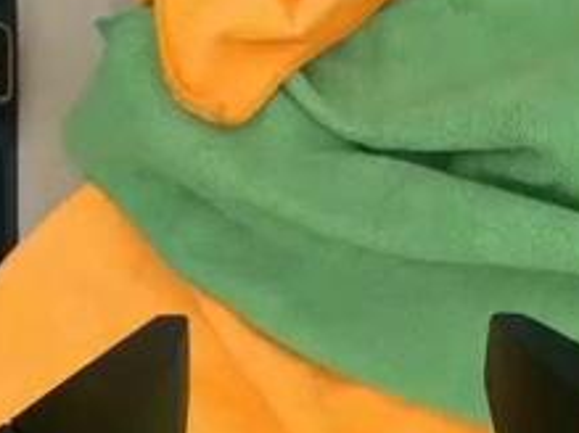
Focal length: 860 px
Not the pixel distance, the real one: how far is the spot at pixel (413,85) from the spot at pixel (77,138)?
17.4 cm
Not the pixel distance, the real one: how far is the spot at pixel (490,194) from the spot at pixel (429,27)?
9.5 cm
Not the pixel distance, the real one: how far is the spot at pixel (1,307) from the spot at pixel (17,125)?
10.0 cm
